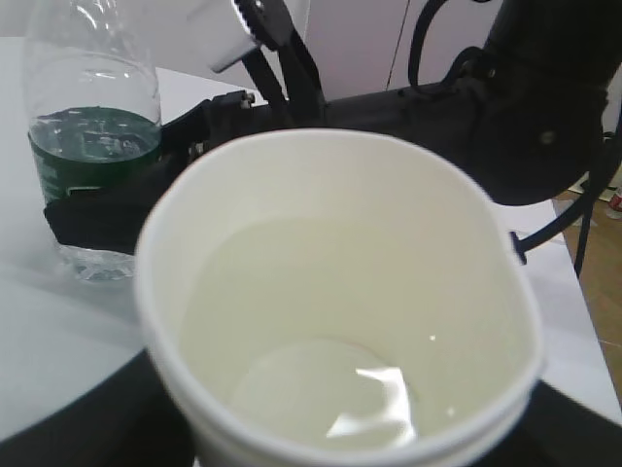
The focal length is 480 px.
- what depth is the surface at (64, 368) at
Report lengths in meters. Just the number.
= 0.22
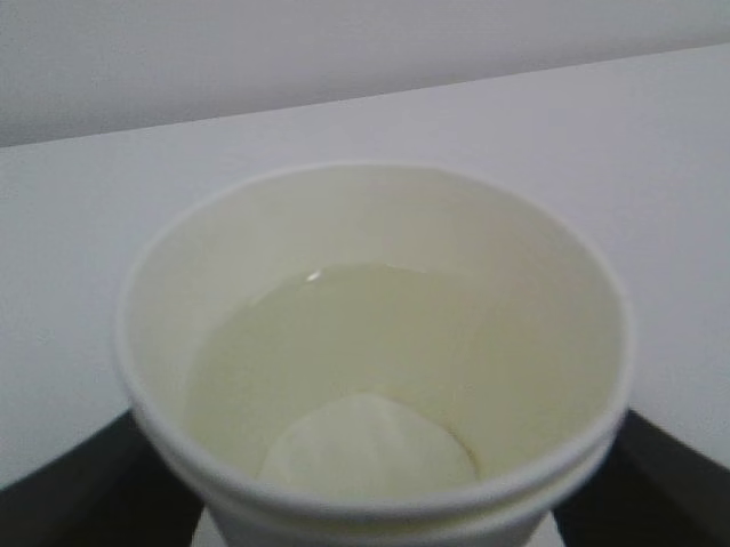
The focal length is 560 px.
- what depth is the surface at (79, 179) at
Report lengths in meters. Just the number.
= 0.27
